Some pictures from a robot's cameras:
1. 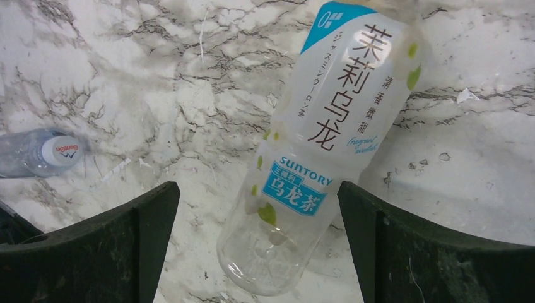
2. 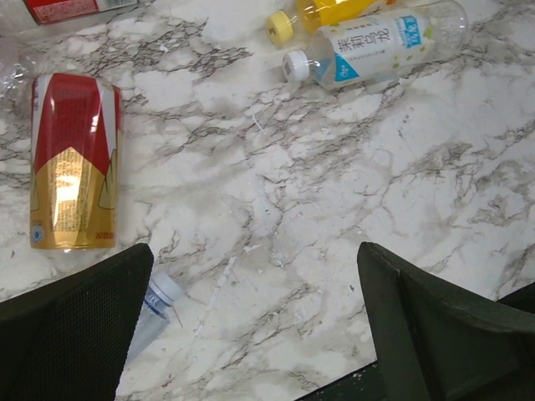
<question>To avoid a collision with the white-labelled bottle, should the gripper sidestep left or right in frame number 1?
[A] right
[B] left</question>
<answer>A</answer>
